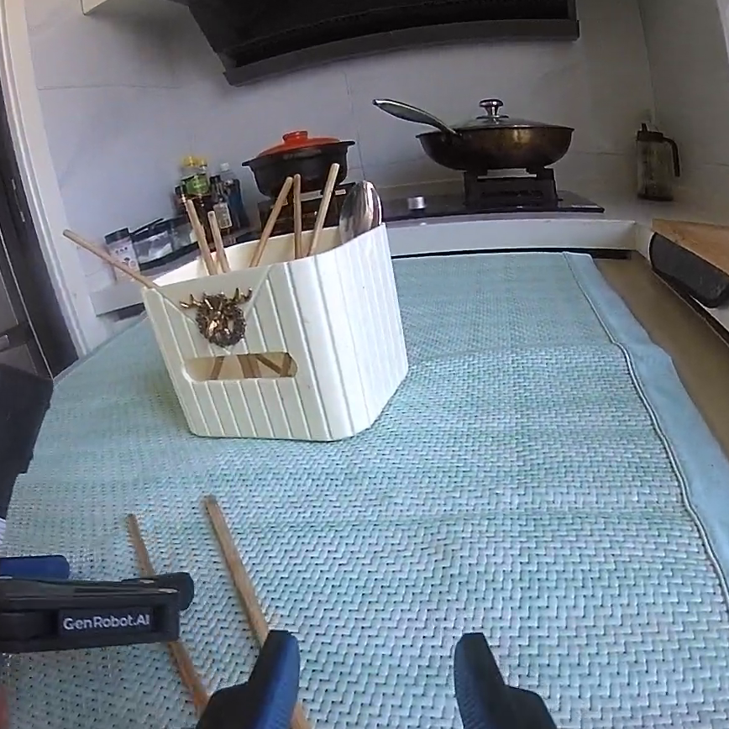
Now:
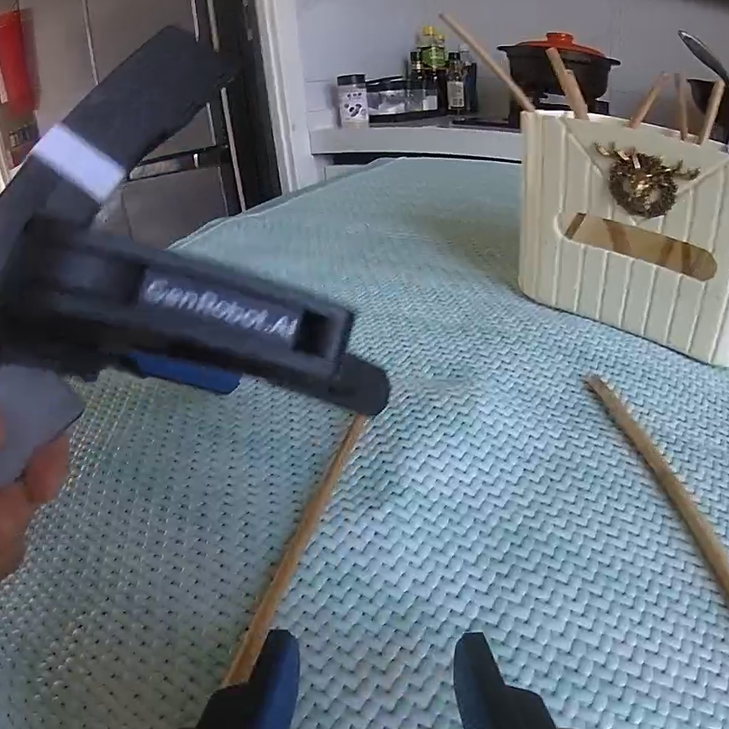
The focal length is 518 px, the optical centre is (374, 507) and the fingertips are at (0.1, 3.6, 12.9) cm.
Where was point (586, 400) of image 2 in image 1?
[201, 518]
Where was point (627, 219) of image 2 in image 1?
[223, 351]
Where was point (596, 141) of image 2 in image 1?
[181, 298]
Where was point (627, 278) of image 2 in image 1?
[243, 396]
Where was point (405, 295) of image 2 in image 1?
[108, 461]
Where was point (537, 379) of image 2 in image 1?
[171, 511]
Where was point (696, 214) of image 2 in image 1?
[264, 326]
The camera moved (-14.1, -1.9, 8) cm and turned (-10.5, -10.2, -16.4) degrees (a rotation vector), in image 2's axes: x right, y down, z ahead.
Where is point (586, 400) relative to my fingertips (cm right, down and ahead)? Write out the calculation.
Match in image 1: (201, 518)
Lens distortion: too large to triangulate
Estimated depth ~ 22.8 cm
Right of the camera ~ 10.1 cm
Down from the camera ~ -5.1 cm
Offset = (right, down, depth) - fingertips = (10.1, -5.1, 22.8) - (0.1, 3.6, 12.9) = (10.0, -8.7, 9.9) cm
Would closing now pinch that exact spot? no
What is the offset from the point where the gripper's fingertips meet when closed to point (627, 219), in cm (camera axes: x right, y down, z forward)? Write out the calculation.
Match in image 1: (223, 351)
Lens distortion: too large to triangulate
Estimated depth ~ 22.5 cm
Right of the camera ~ 13.8 cm
Down from the camera ~ -15.7 cm
Offset = (right, down, depth) - fingertips = (13.8, -15.7, 22.5) - (0.1, 3.6, 12.9) = (13.7, -19.3, 9.6) cm
Would closing now pinch that exact spot? no
